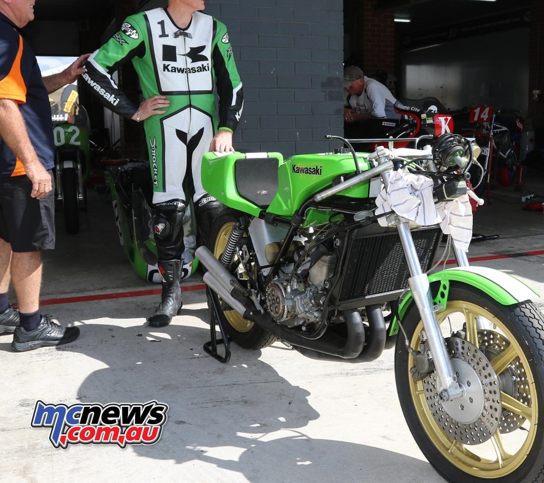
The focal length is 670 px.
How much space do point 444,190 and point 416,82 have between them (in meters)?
21.1

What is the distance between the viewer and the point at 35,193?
3324mm

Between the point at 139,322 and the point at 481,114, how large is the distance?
6869 mm

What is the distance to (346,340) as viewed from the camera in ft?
8.04

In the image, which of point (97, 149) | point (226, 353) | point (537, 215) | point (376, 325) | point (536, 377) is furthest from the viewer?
point (97, 149)

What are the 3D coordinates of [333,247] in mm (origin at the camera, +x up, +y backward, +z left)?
(-21, -2492, -230)

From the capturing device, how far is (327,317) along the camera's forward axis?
2.51m

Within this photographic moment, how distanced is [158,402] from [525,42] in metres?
17.2

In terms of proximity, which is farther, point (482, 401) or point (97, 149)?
point (97, 149)

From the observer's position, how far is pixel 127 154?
1254cm

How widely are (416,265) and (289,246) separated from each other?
75 cm

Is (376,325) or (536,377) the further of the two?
(376,325)

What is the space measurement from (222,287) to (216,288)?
0.05 meters

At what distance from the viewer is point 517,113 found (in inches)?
486

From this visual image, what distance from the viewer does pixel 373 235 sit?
239 centimetres

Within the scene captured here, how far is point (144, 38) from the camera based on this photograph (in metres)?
3.80

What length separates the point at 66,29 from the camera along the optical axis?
19.1 metres

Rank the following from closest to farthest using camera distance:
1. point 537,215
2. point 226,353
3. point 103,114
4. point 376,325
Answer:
point 376,325, point 226,353, point 537,215, point 103,114

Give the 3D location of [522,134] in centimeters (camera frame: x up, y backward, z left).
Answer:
(202, -1261, -472)

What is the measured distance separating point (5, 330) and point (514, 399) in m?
2.85

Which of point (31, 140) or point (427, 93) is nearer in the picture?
point (31, 140)

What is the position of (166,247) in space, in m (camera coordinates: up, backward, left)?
(-0.03, -3.97, 0.62)

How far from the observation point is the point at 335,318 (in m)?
2.60
